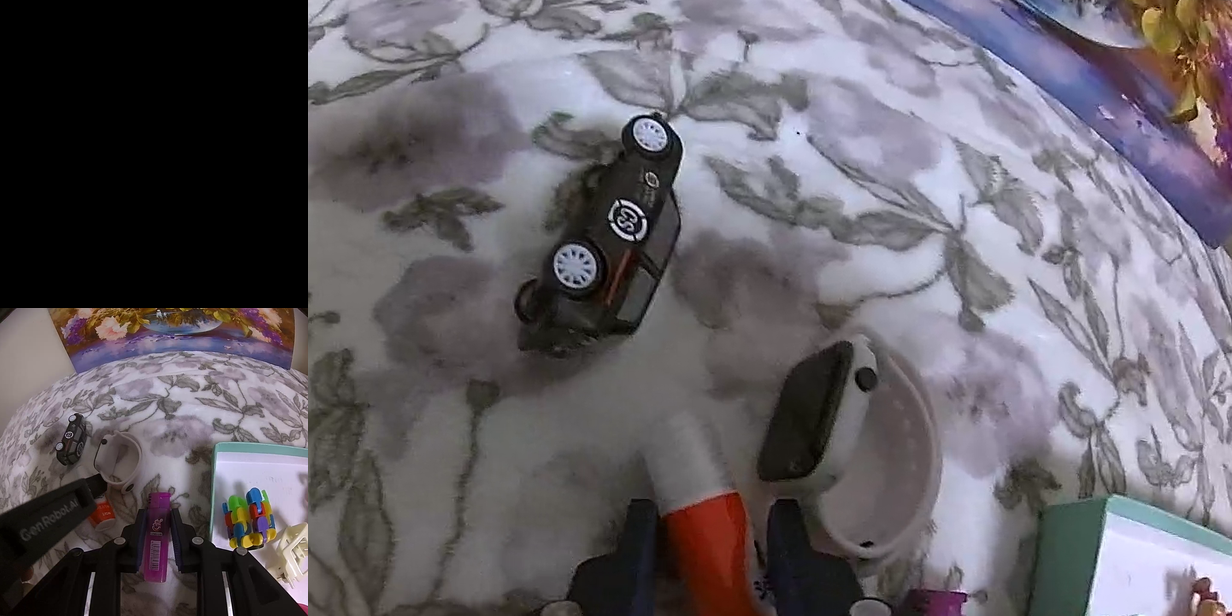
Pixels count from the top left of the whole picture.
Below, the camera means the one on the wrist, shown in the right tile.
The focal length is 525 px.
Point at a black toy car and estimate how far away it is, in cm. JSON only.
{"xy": [607, 243], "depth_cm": 11.5}
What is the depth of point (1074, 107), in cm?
26.0
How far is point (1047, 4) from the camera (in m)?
0.209
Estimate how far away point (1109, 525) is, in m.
0.156
